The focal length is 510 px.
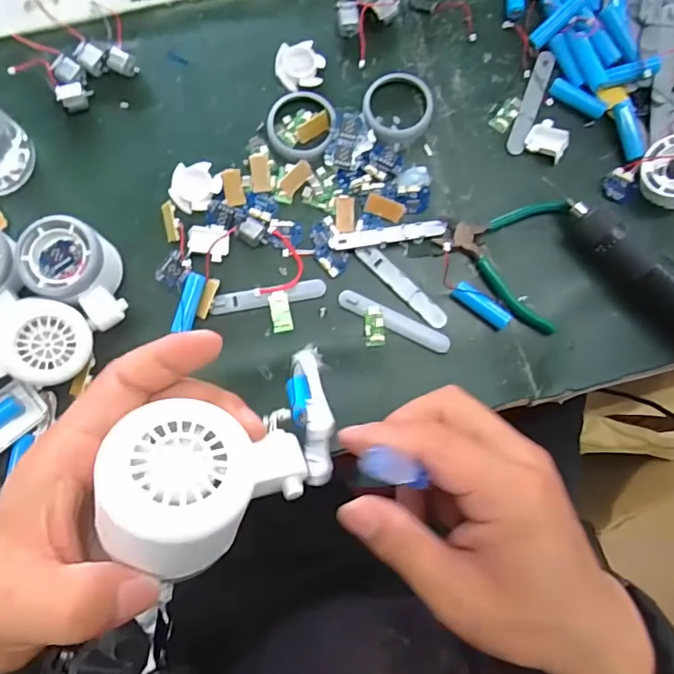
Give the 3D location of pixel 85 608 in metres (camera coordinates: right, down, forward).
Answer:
(-0.088, 0.095, 0.179)

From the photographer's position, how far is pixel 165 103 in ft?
1.43

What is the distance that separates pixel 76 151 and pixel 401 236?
0.930 feet

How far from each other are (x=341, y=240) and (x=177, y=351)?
22.2 cm

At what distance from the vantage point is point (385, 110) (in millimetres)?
438

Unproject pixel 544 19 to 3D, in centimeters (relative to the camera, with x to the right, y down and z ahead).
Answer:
(17.9, -27.4, 44.1)

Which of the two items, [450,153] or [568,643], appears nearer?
[568,643]

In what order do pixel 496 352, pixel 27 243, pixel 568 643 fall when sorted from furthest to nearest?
pixel 496 352, pixel 27 243, pixel 568 643

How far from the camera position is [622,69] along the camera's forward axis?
0.42 meters

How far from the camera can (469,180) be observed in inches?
16.85

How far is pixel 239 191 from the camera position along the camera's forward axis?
42.2cm

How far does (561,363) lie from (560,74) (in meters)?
0.25

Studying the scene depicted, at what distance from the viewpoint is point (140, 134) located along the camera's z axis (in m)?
0.43

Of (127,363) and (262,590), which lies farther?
(262,590)

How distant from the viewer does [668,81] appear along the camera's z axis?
43.3cm

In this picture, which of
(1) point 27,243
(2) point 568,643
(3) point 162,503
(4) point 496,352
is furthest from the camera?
(4) point 496,352

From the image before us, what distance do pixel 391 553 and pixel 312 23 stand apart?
0.43m

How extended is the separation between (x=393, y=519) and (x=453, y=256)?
0.26 metres

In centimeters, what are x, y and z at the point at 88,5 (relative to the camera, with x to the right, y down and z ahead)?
(-21.1, -28.1, 43.4)

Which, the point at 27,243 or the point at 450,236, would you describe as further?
the point at 450,236

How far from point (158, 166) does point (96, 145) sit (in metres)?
0.06

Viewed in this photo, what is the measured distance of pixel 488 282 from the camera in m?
0.42

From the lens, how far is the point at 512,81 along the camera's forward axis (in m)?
0.44
